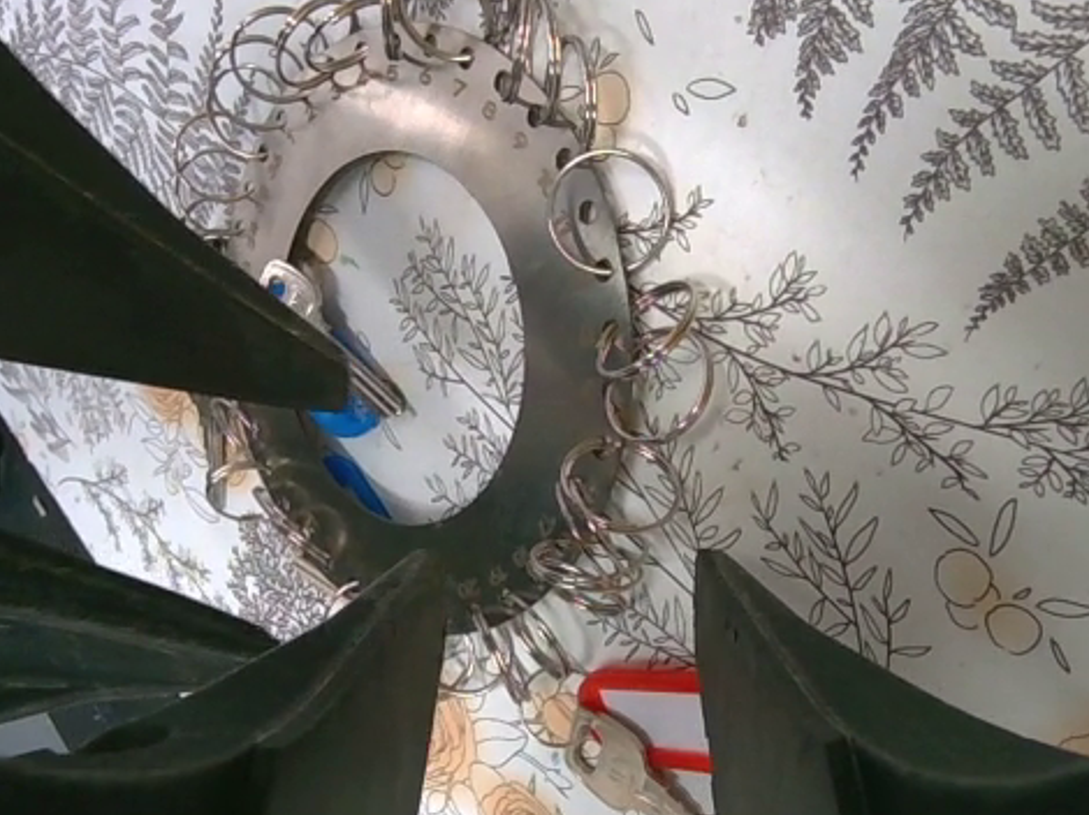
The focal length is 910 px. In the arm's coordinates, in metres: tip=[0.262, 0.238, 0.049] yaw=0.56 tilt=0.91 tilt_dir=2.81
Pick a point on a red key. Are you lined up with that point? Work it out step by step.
Red key: at (645, 705)
Going straight down, the gripper lands at: (686, 520)
Gap right in the picture ~ -0.009 m
Gap up in the picture ~ -0.042 m
Picture right, in the arm's axes = (cos(yaw), sin(yaw)) = (cos(0.56), sin(0.56)) = (0.847, 0.531)
Picture up, in the arm's axes = (-sin(yaw), cos(yaw)) = (-0.531, 0.847)
Move = gap right * picture right + gap up * picture up = -0.009 * (0.847, 0.531) + (-0.042) * (-0.531, 0.847) = (0.015, -0.040) m
Goal = tip + move = (0.262, 0.238) + (0.015, -0.040) = (0.277, 0.198) m
Length of the move = sqrt(0.015**2 + (-0.040)**2) = 0.043 m
Lined up (within 0.02 m)? 0.043 >= 0.02, so no
